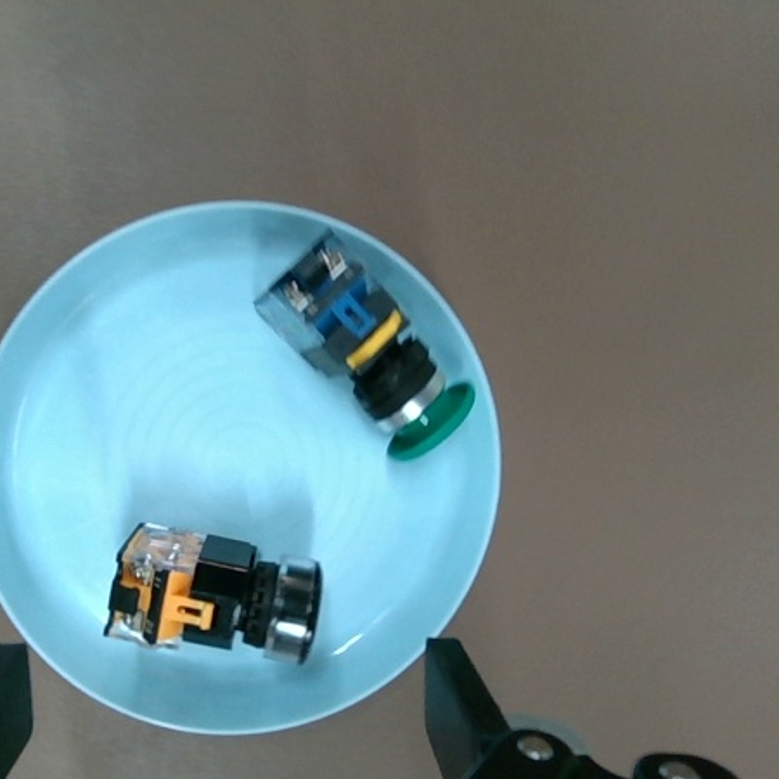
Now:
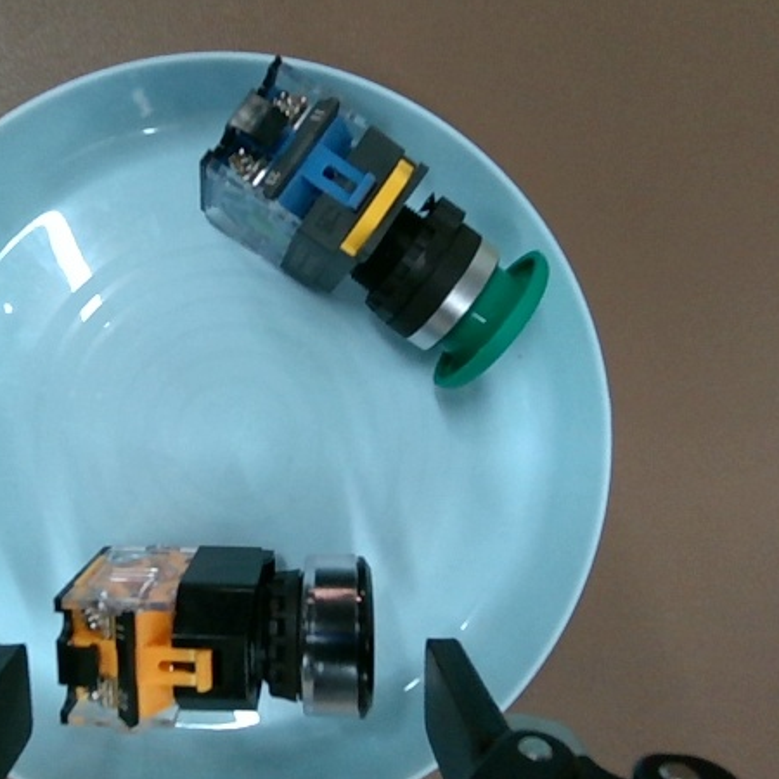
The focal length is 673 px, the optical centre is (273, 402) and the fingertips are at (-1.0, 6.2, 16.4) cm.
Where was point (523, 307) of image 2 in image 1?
[456, 419]
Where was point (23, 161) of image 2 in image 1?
[139, 249]
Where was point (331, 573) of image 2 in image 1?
[298, 569]
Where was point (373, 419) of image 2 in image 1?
[340, 469]
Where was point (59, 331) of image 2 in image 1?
[137, 370]
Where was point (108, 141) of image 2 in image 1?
[199, 244]
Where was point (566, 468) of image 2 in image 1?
[463, 526]
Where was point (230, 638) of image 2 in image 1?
[226, 599]
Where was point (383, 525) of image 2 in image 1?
[334, 541]
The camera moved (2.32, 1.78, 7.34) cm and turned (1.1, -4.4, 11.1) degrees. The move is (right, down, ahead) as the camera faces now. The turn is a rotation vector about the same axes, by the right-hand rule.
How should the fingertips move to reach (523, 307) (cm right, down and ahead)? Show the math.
Match in image 1: (456, 419)
Lens distortion: small
Corrected for the turn = (456, 419) rotated by (-1.1, 4.4, -11.1) degrees = (514, 391)
Disparity in y = 391 - 307 = 84 px
Pixels from centre = 391 - 402 = -11 px
Depth = (focal length * move down - pixels from centre * move ahead) / disparity = (673 * 1.78 - (-11) * 7.34) / 84 = (1197.94 - (-80.74)) / 84 = 1278.68 / 84 = 15.2 cm
Right of the camera = (x - centre x) * depth / focal length = (523 - 273) * 15.2 / 673 = 5.6 cm
Down from the camera = (y - centre y) * depth / focal length = (307 - 402) * 15.2 / 673 = -2.1 cm
Offset = (right, down, depth) - fingertips = (5.6, -2.1, 15.2) - (-1.0, 6.2, 16.4) = (6.6, -8.3, -1.2) cm
Between the fingers? no
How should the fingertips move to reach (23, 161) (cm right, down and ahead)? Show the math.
Match in image 1: (139, 249)
Lens distortion: small
Corrected for the turn = (139, 249) rotated by (-1.1, 4.4, -11.1) degrees = (167, 288)
Disparity in x = 167 - 23 = 144 px
Pixels from centre = 167 - 273 = -106 px
Depth = (focal length * move right - pixels from centre * move ahead) / disparity = (673 * 2.32 - (-106) * 7.34) / 144 = (1561.36 - (-778.04)) / 144 = 2339.4 / 144 = 16.2 cm
Right of the camera = (x - centre x) * depth / focal length = (23 - 273) * 16.2 / 673 = -6.0 cm
Down from the camera = (y - centre y) * depth / focal length = (161 - 402) * 16.2 / 673 = -5.8 cm
Offset = (right, down, depth) - fingertips = (-6.0, -5.8, 16.2) - (-1.0, 6.2, 16.4) = (-5.0, -12.0, -0.2) cm
Between the fingers? no
